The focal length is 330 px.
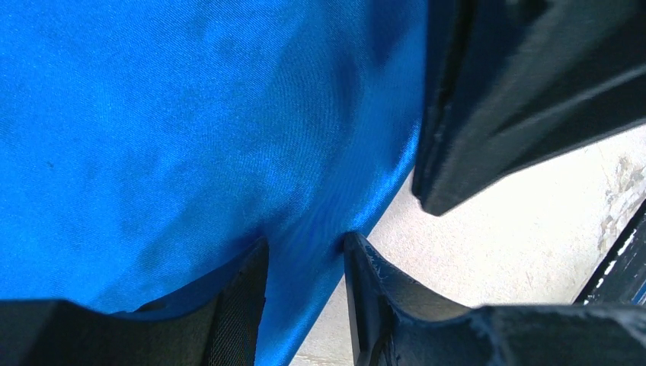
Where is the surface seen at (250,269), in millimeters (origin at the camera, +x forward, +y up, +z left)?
(106, -27, 25)

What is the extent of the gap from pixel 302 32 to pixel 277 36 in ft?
0.033

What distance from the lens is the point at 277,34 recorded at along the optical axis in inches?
5.02

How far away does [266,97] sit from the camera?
13.4cm

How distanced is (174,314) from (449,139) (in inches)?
3.07

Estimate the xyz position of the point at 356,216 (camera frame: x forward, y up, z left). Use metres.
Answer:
(0.156, -0.014, -0.013)

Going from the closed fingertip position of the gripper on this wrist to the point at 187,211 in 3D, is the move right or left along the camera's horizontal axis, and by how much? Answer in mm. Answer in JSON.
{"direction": "left", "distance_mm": 51}

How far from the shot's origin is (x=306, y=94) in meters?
0.139

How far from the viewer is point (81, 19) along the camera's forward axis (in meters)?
0.103

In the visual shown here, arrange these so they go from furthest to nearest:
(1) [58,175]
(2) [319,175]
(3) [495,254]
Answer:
(3) [495,254] → (2) [319,175] → (1) [58,175]

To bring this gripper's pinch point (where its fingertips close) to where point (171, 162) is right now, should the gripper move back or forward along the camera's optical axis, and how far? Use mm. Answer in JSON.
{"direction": "back", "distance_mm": 21}

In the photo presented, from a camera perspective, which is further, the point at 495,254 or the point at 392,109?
the point at 495,254

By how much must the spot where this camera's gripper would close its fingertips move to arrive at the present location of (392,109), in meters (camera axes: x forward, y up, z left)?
(0.002, 0.060, -0.037)

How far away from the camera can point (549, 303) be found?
0.820 ft

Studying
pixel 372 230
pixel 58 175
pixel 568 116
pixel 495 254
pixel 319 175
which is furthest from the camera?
pixel 495 254

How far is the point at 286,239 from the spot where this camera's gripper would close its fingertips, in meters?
0.012

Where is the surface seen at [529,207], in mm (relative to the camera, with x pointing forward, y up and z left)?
(209, -14, -130)

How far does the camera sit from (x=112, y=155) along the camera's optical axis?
0.118 metres

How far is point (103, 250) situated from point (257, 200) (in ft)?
0.203

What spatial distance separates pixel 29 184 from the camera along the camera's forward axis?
11.1 cm

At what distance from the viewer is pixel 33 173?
11.1cm

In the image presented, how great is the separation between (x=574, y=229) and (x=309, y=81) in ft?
0.724

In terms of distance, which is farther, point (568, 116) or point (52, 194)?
point (52, 194)

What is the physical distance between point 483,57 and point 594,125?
0.146 feet

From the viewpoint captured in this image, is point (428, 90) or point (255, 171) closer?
point (428, 90)

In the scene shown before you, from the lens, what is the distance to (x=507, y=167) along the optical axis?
0.104 meters

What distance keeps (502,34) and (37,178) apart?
0.144m
